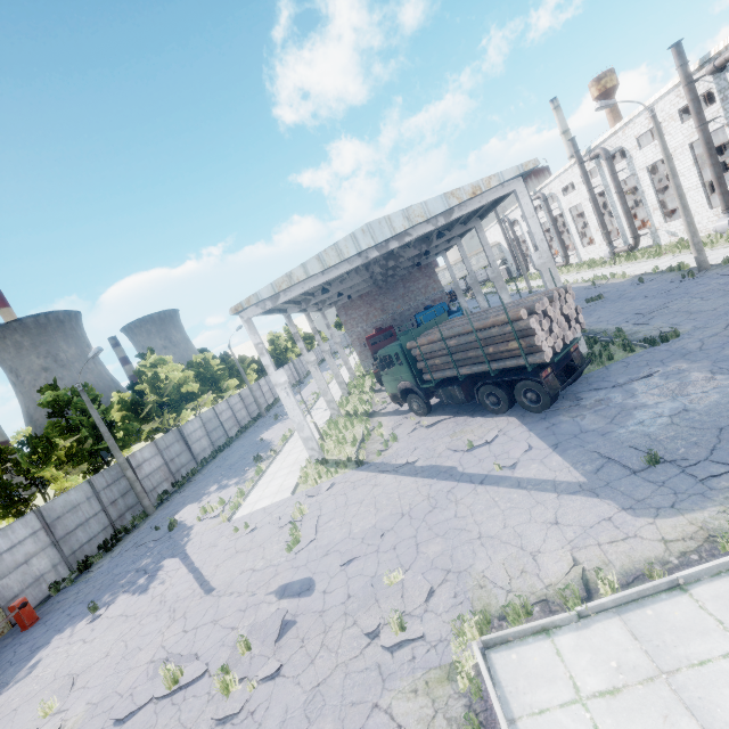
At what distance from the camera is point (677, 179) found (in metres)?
19.0

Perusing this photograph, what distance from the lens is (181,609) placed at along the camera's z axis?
10578 millimetres

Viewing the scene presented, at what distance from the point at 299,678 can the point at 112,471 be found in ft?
68.5

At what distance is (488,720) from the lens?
4.77 m

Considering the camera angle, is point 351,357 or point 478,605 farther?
point 351,357

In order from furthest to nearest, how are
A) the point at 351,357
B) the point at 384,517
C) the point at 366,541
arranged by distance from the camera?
the point at 351,357 → the point at 384,517 → the point at 366,541

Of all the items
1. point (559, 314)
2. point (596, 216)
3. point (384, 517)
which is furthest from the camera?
point (596, 216)

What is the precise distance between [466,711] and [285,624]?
4573mm

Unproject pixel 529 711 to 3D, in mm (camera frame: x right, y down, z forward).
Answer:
(2110, 4446, 4672)

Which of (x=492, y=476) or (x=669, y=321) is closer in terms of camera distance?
(x=492, y=476)

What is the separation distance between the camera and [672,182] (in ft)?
62.9

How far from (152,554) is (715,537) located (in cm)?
1879

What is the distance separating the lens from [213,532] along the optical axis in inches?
596

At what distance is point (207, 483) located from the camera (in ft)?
77.0

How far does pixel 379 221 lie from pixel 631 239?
34.4 meters

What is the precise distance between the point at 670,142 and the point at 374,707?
130 ft

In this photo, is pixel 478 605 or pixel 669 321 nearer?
pixel 478 605

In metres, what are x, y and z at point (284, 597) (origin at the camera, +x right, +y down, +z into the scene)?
(-1.99, 5.78, 9.05)

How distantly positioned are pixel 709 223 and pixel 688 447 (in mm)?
30766

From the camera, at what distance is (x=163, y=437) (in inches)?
1081

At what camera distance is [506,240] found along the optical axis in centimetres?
6425

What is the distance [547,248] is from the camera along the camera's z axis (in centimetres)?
1542

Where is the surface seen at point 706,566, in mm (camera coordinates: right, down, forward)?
(4919, 2906, 5238)
